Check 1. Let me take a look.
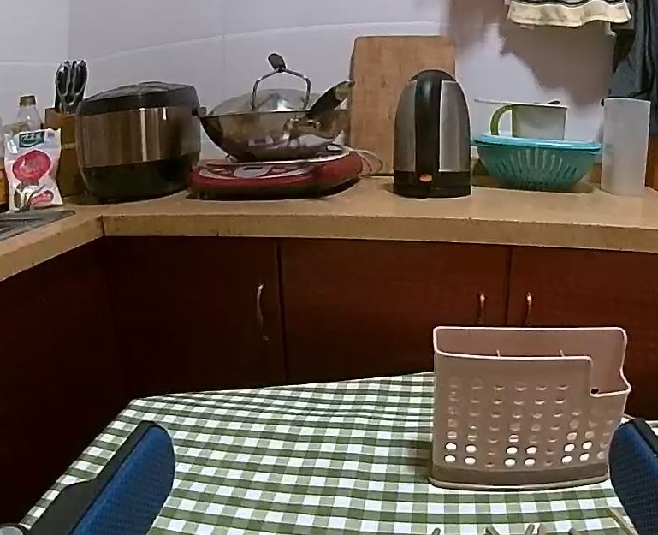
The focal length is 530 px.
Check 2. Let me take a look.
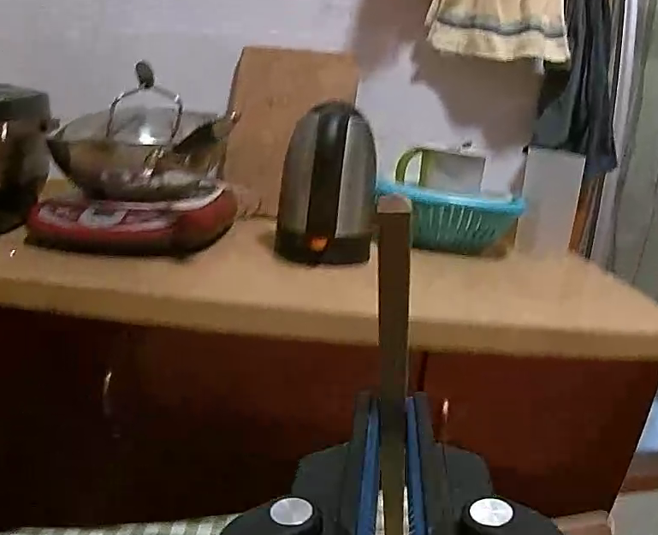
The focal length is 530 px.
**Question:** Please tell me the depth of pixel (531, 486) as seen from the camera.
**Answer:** 68.5 cm

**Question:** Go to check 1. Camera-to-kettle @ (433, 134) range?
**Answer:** 88.5 cm

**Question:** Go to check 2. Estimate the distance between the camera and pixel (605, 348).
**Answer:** 60.1 cm

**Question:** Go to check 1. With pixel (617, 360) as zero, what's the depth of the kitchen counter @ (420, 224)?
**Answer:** 32.4 cm

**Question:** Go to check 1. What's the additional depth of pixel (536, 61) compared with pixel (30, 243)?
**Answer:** 43.6 cm

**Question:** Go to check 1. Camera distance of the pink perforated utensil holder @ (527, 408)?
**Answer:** 42.2 cm

